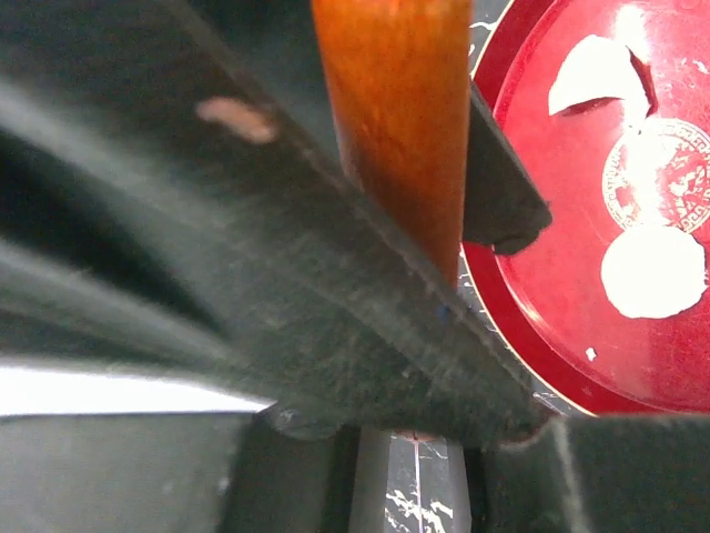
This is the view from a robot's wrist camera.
Would nudging the camera leftward bring the dough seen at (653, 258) closer to the middle of the view?
(A) yes
(B) no
(B)

To set a block down between the dough and the brown wooden tool handle in the image, which side of the dough should it go on, left or right?
(A) right
(B) left
(B)

Making a collage where they overlap and the real depth order is kept, which of the dough or the brown wooden tool handle goes in front?
(A) the dough
(B) the brown wooden tool handle
(B)

